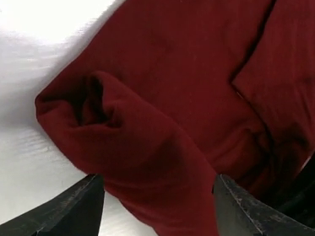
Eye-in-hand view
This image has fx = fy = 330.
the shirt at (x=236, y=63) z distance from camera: 24.7 cm
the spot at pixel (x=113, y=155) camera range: 17.7 cm
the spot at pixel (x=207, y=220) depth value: 20.9 cm
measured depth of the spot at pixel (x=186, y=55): 22.4 cm
